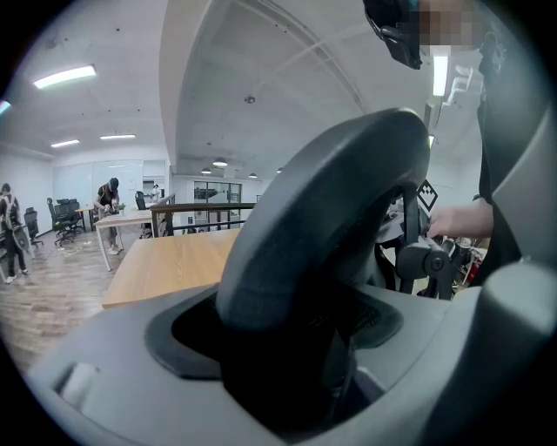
[request] depth from camera for the spot at (224, 188)
[reply] 24.6ft
[request] I want the one farther from the camera, the spot at (248, 130) or the spot at (212, 151).
[reply] the spot at (212, 151)
[request] please estimate depth for the spot at (230, 167)
[reply] 21.6ft
[request] Out of the spot at (301, 104) and the spot at (161, 257), which one is the farther away?
[reply] the spot at (301, 104)
[request] If I'm looking through this camera, how far away is the spot at (254, 129)?
[reply] 13.1ft
[request] How far is the spot at (301, 104) to the spot at (230, 167)?
[reply] 16.5ft
